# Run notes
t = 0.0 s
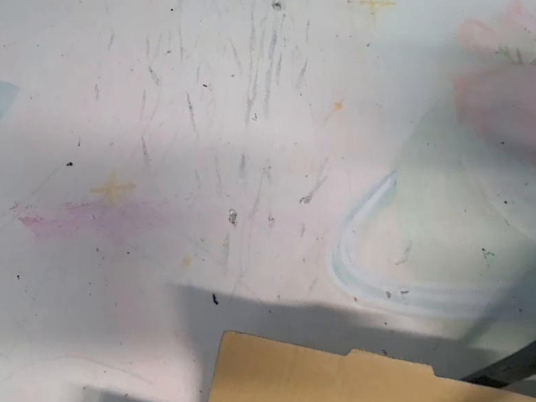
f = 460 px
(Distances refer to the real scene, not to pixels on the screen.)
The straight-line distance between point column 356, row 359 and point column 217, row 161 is 126 mm.
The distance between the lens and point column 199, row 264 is 240 mm.
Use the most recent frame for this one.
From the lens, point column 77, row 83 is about 270 mm away.
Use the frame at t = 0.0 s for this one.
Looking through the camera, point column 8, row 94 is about 261 mm away.
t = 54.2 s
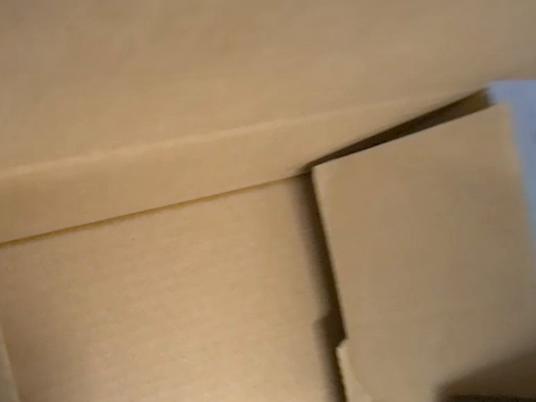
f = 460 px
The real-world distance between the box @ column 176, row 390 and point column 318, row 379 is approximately 57 mm.
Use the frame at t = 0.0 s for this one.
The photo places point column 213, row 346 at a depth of 225 mm.
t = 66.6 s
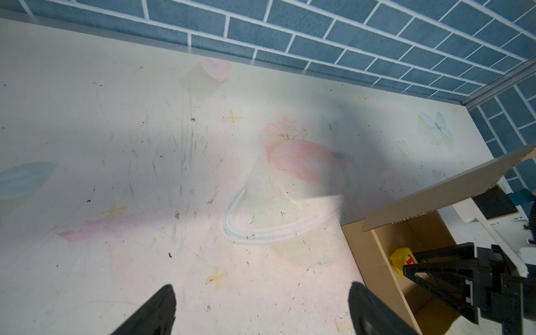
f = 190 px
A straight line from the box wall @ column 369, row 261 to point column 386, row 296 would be 43 mm long.
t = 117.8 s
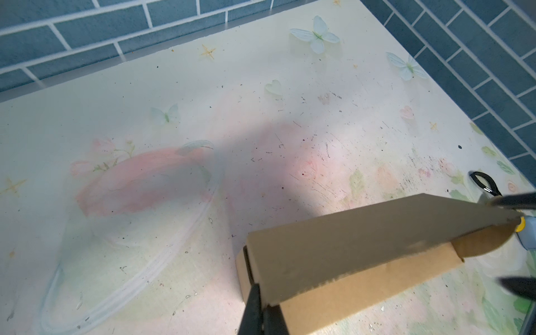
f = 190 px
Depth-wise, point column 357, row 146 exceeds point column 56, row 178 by 113 mm.
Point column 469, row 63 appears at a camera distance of 458 mm.
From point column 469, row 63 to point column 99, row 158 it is 793 mm.
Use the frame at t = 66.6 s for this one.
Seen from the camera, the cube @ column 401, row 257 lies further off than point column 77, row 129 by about 67 mm.
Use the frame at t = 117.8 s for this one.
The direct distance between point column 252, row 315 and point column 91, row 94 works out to 371 mm.
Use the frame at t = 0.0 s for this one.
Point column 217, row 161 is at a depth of 265 mm.
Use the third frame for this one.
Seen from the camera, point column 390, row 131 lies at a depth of 433 mm.
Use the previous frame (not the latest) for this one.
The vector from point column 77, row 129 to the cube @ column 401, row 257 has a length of 482 mm.
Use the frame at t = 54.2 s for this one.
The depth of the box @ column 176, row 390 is 145 mm.
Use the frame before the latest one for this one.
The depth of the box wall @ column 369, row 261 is 265 mm.
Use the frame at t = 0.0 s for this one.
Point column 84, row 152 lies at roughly 255 mm from the camera.
